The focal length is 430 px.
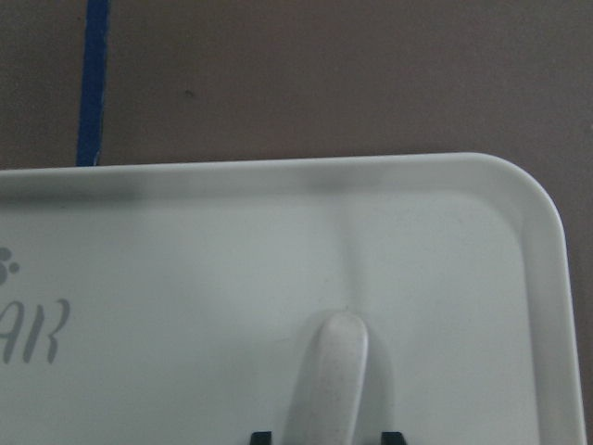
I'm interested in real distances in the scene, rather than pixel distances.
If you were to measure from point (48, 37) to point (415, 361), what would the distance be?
20.0cm

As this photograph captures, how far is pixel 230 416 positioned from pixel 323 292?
57mm

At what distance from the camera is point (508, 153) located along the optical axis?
0.570 ft

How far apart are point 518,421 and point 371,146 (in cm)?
11.7

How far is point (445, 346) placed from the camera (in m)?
0.16

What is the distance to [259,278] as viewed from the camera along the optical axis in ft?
0.54

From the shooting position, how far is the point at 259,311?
0.16 metres

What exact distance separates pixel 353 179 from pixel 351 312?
5.1cm

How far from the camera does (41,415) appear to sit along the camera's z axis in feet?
0.52

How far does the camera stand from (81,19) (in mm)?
183

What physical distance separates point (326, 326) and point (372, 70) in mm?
105

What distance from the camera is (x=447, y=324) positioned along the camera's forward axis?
16.3 cm

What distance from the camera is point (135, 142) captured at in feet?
0.58

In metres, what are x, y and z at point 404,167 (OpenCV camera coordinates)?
(0.041, -0.022, 0.163)

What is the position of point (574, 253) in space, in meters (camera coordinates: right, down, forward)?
(0.109, 0.011, 0.168)

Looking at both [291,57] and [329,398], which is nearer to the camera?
[329,398]

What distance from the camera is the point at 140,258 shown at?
0.548 ft

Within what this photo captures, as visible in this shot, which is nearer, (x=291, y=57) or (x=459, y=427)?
(x=459, y=427)

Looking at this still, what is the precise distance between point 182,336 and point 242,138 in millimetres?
81

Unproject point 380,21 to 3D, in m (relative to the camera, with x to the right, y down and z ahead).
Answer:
(0.035, -0.086, 0.181)
